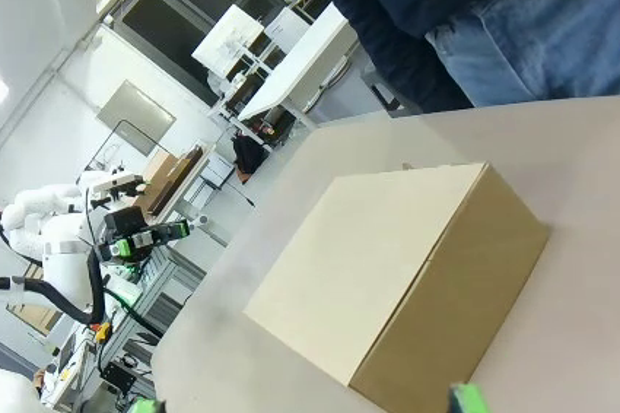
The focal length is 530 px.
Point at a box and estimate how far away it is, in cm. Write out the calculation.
Pixel: (394, 285)
Edges: (334, 379), (468, 165)
Span in pixels = √((468 − 334)² + (379 − 165)²) = 252 px
Physical span ≈ 17.9 cm
Distance from the camera = focal length × physical span ÷ span in pixels = 530 × 17.9 ÷ 252 = 37.6 cm
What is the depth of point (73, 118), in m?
5.37
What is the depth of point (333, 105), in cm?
416.7
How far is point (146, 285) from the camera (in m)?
2.30
